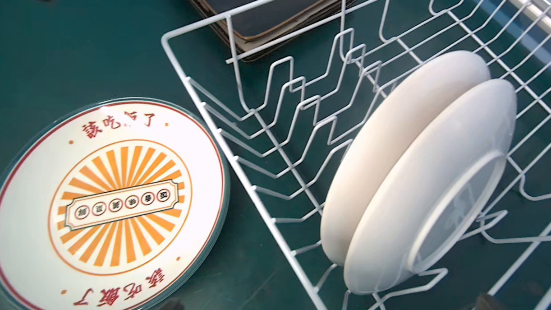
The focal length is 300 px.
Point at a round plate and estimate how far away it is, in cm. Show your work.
Position in the image: (111, 204)
Opposite edges: (59, 122), (152, 302)
Apparent span = √((152 − 59)² + (302 − 122)²) = 203 px
True span ≈ 19.9 cm
Distance from the camera = focal length × true span / apparent span = 300 × 19.9 / 203 = 29.4 cm
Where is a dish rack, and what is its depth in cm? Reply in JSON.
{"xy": [279, 142], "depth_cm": 36.2}
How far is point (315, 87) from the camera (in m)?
0.400
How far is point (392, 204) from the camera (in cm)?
19.0
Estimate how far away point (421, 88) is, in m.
0.195
